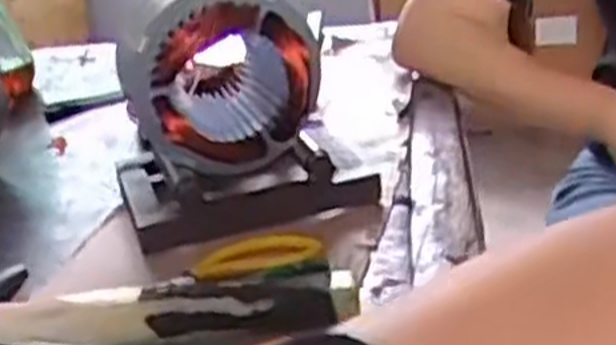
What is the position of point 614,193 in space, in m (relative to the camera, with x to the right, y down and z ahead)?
(0.389, 0.028, 1.284)

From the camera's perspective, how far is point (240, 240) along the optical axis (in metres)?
0.77

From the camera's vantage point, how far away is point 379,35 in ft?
4.80

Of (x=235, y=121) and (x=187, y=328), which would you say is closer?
(x=187, y=328)

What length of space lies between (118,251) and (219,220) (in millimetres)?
92

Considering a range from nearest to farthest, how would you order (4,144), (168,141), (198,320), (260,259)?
(198,320) → (260,259) → (168,141) → (4,144)

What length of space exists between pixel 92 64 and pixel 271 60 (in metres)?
0.68

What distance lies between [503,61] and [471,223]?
36.2 cm

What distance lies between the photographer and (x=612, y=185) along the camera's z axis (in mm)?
1294

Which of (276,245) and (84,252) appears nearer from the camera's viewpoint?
(276,245)

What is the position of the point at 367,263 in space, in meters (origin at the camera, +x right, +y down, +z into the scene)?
(0.045, 0.069, 0.738)

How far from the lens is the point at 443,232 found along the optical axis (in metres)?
0.79

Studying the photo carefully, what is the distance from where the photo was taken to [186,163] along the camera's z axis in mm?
844

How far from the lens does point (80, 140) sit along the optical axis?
113.3 centimetres

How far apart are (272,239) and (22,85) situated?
654mm

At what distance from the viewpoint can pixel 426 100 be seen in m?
1.17

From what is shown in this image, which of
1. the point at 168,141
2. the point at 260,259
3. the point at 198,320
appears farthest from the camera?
the point at 168,141

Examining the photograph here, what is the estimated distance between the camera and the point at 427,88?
1174mm

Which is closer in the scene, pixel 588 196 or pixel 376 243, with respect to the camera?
pixel 376 243

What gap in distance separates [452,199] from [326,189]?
10.8 centimetres

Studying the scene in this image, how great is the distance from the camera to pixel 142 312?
633mm

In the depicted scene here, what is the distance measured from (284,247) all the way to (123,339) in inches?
6.92

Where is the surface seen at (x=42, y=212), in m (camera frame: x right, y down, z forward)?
(-0.270, 0.040, 0.965)
